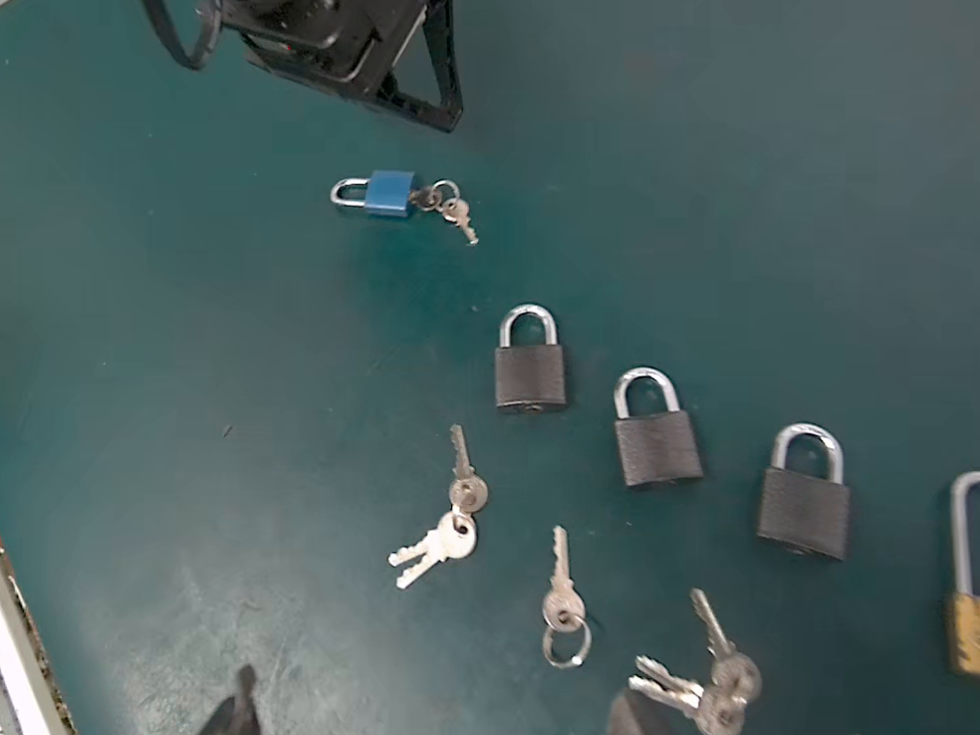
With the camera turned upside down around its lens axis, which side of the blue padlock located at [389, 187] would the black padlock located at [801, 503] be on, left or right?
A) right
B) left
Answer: B
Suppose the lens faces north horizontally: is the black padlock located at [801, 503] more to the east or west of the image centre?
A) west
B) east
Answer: B
